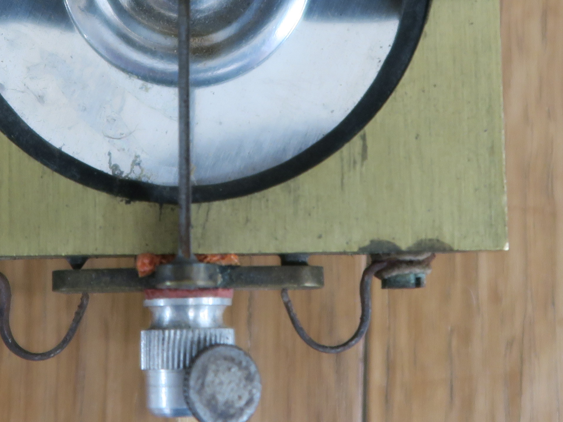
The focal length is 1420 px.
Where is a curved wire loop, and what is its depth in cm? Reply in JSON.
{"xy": [363, 297], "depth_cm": 14.9}
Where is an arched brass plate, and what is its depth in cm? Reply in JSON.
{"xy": [307, 211], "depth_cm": 13.6}
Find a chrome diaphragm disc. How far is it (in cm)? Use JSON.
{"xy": [126, 13], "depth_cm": 14.5}
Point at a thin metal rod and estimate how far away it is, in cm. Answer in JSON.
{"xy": [184, 118], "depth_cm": 13.2}
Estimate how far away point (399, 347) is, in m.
0.171
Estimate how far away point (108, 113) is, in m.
0.141
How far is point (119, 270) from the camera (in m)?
0.136
